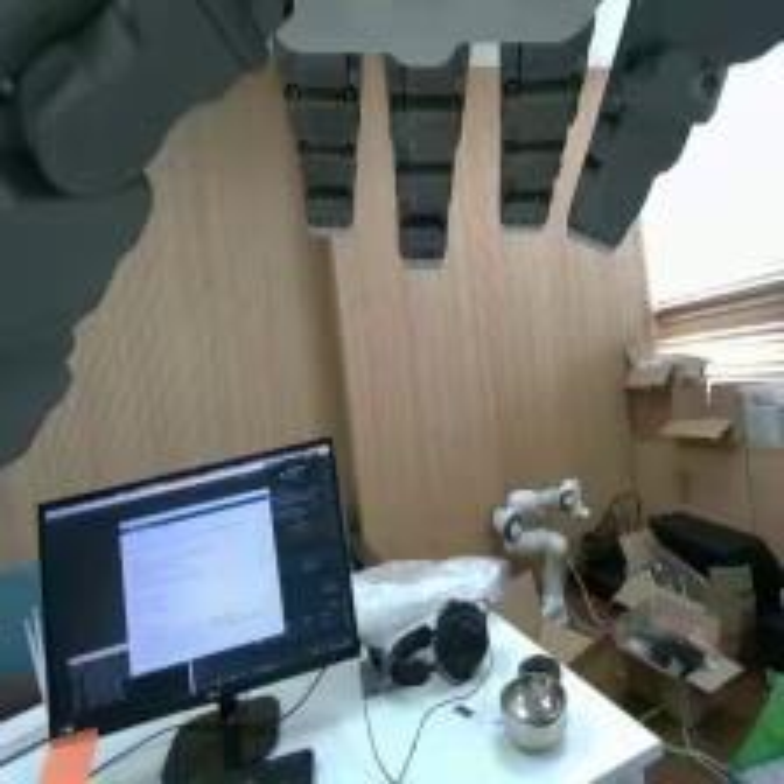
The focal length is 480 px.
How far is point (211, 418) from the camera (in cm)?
252.0
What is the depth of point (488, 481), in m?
2.829
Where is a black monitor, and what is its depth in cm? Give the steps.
Pixel: (169, 593)
Edges: (43, 628), (353, 595)
Size in pixels = √((353 − 43)² + (628 − 595)²) = 312 px
Real size ≈ 55.1 cm
Depth = focal length × real size / size in pixels = 480 × 55.1 / 312 = 84.8 cm
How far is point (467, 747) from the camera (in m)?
0.790
